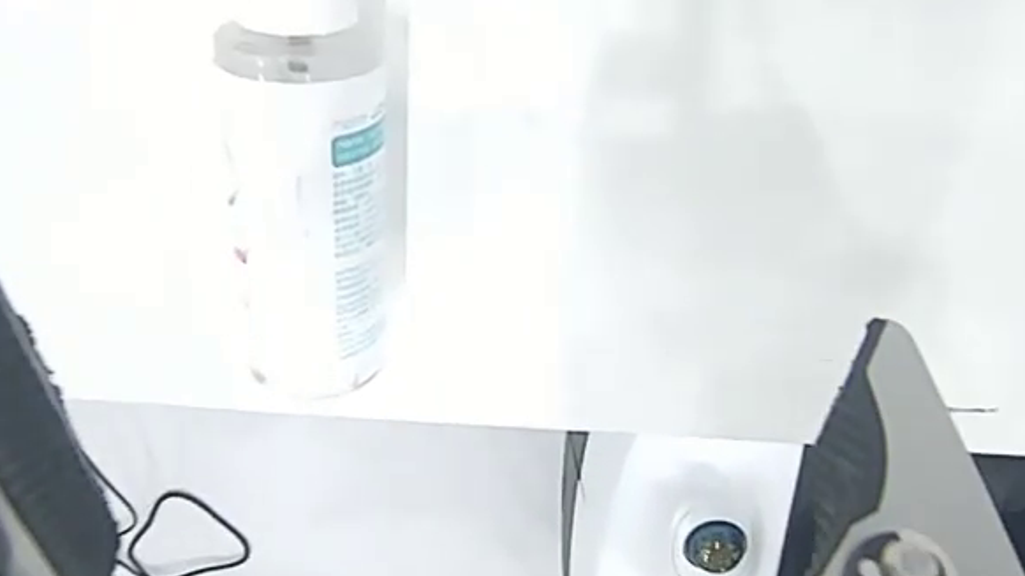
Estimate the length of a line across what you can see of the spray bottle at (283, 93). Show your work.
Physical size ≈ 3.7 cm
Opposite edges: (218, 99), (385, 85)
Size in pixels = √((385 − 218)² + (99 − 85)²) = 168 px
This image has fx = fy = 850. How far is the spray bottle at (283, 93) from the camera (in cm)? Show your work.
Depth = focal length × physical size ÷ size in pixels = 850 × 3.7 ÷ 168 = 18.7 cm
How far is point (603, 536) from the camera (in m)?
0.712
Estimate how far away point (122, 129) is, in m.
0.228
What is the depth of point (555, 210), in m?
0.234
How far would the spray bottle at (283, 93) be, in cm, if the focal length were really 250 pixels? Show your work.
Depth = focal length × physical size ÷ size in pixels = 250 × 3.7 ÷ 168 = 5.5 cm
